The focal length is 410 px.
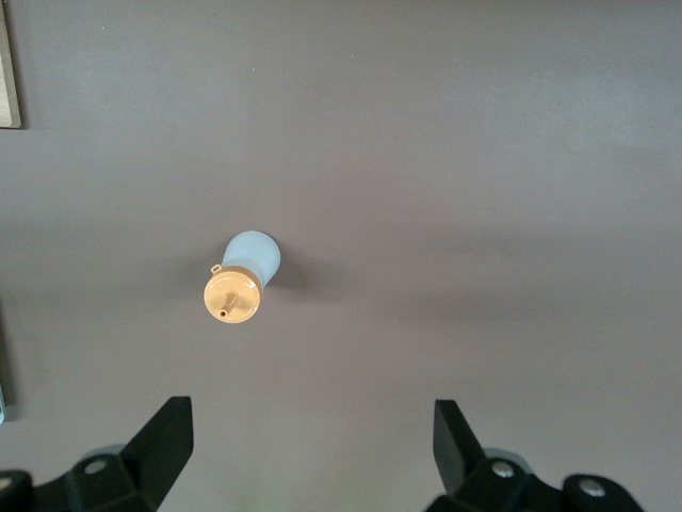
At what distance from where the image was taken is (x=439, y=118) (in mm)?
509

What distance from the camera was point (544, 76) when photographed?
50.1cm

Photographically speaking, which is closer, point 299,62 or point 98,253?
point 299,62

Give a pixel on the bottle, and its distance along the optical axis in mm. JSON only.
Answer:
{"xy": [242, 280], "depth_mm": 388}

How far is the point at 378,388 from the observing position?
0.60 metres

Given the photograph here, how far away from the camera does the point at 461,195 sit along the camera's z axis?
0.53 metres

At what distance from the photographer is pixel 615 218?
0.55 m

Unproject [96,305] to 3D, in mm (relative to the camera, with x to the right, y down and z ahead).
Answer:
(-335, 64, 554)

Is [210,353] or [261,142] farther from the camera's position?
[210,353]

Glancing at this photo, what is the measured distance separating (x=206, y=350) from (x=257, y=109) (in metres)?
0.33

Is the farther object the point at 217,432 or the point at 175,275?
the point at 217,432

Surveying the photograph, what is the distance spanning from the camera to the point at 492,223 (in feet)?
1.79

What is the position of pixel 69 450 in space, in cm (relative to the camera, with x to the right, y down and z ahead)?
(-40.8, 28.7, 60.9)

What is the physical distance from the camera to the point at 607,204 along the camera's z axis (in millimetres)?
544

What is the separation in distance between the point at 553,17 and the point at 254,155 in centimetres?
39.5

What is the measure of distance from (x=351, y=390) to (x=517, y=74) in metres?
0.47

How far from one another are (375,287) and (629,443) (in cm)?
48.3

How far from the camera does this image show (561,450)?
64.0 centimetres
